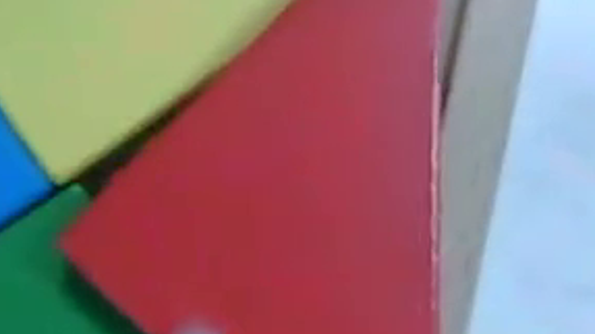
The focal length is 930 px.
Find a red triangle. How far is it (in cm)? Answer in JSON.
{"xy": [303, 200], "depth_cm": 11.8}
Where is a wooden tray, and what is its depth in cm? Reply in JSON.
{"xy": [506, 57], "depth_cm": 12.8}
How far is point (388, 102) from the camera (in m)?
0.12
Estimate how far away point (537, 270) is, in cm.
13.8
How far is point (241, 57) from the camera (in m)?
0.12
